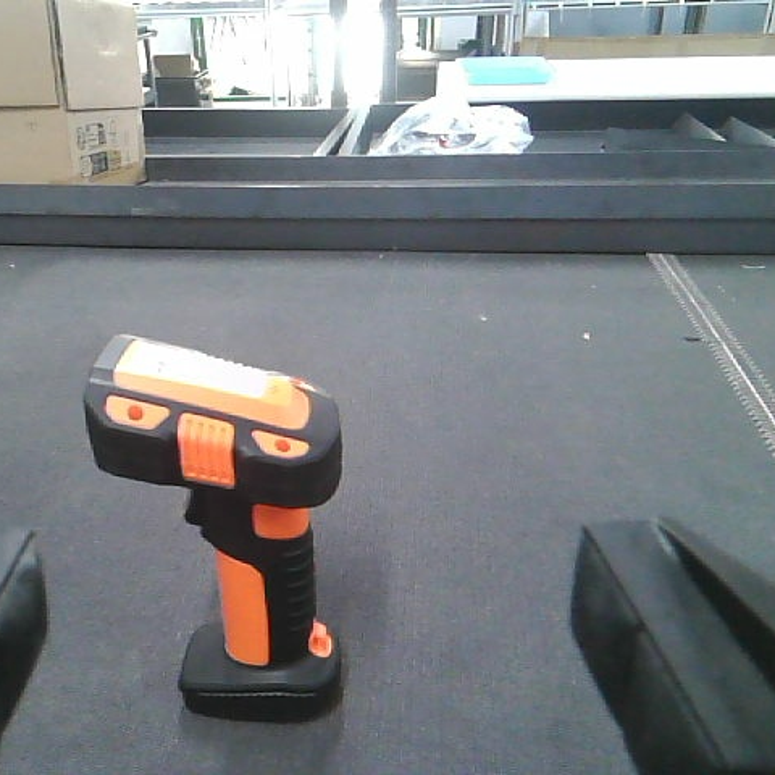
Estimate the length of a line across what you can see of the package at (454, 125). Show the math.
Real size ≈ 27.1 cm
Edge pixels: (389, 125), (528, 125)
Size in pixels = 528 - 389 = 139 px
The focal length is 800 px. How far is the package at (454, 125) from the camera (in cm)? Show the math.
Distance from the camera = focal length * real size / size in pixels = 800 * 27.1 / 139 = 156.0 cm
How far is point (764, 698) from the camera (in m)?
0.077
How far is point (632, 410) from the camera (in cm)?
61.2
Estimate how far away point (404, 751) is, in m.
0.372
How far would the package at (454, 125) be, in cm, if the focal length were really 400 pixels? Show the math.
Distance from the camera = focal length * real size / size in pixels = 400 * 27.1 / 139 = 78.0 cm
